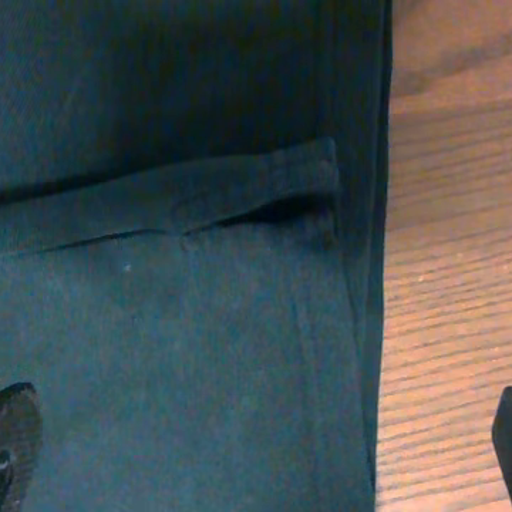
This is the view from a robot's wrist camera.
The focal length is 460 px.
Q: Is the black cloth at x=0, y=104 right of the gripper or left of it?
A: Left.
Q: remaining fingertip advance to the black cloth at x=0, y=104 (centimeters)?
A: Approximately 7.1 centimeters.
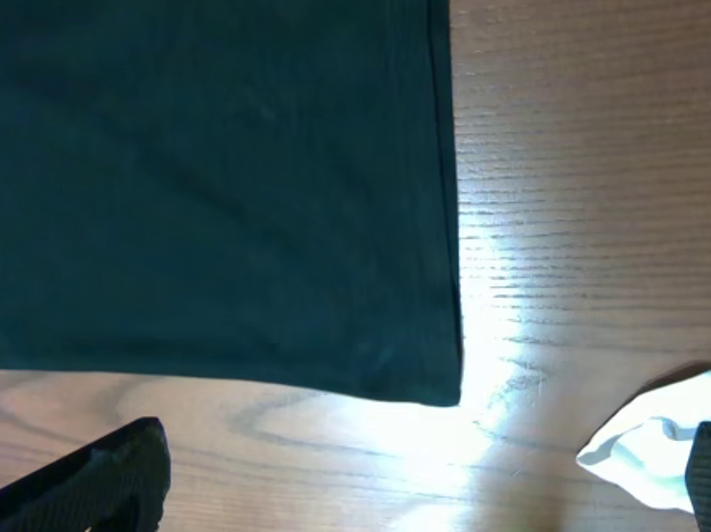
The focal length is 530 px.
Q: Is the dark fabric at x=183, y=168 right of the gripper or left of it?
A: Left.
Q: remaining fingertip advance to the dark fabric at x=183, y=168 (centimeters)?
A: Approximately 17.6 centimeters.
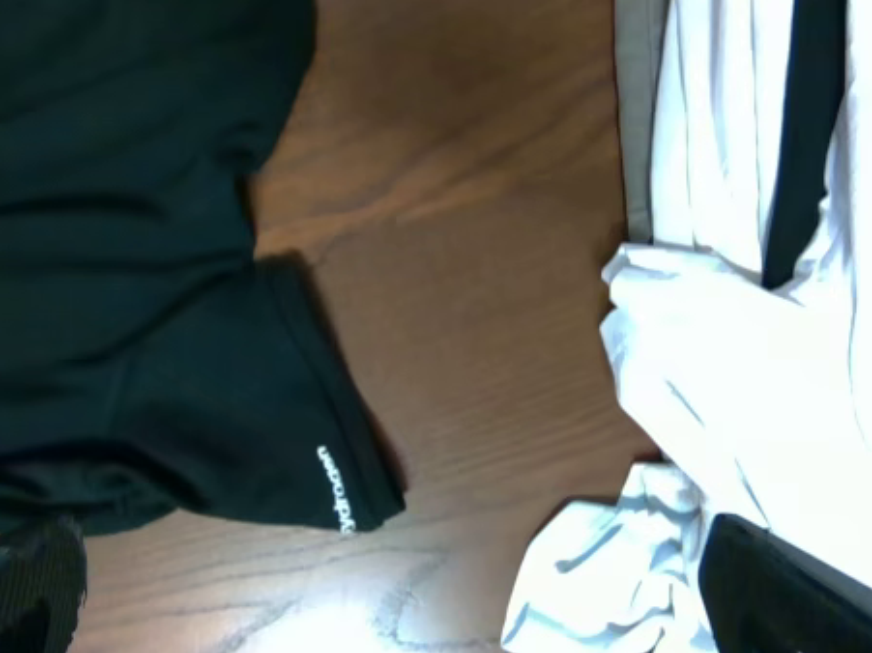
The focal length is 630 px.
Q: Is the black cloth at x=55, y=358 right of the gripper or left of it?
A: Left.
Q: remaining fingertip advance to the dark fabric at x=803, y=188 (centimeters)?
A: Approximately 24.1 centimeters.
